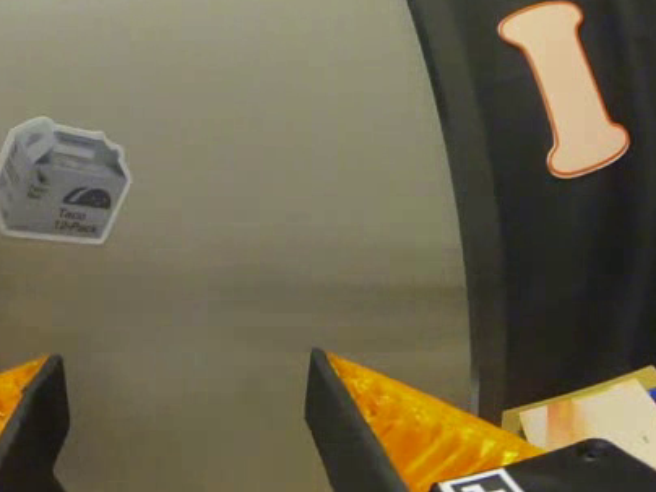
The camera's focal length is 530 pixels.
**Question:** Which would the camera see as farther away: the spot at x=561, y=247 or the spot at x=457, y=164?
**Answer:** The spot at x=561, y=247 is the farther one.

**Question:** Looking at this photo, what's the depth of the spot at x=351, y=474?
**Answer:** Maybe 12.0 cm.

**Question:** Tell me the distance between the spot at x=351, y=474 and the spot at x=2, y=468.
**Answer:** Looks like 8.1 cm.

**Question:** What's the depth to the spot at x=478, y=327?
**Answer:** The depth is 27.2 cm.

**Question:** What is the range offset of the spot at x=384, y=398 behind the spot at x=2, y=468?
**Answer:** Just about 5.0 cm.

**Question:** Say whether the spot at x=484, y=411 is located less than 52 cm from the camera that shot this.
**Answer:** Yes.

